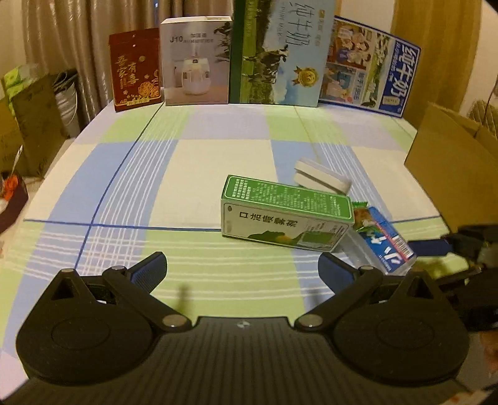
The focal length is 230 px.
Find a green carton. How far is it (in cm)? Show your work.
Position in the image: (285, 213)
Edge pixels: (220, 204), (352, 225)
Size in the image = sqrt((352 - 220)**2 + (225 - 204)**2) = 134 px
True size ~ 11.3 cm
Distance = focal length * true size / size in the image = 230 * 11.3 / 134 = 19.4 cm
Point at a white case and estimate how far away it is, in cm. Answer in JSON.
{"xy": [322, 176], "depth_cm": 22.0}
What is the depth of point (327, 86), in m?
0.482
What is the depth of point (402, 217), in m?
0.255
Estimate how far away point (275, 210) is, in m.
0.186
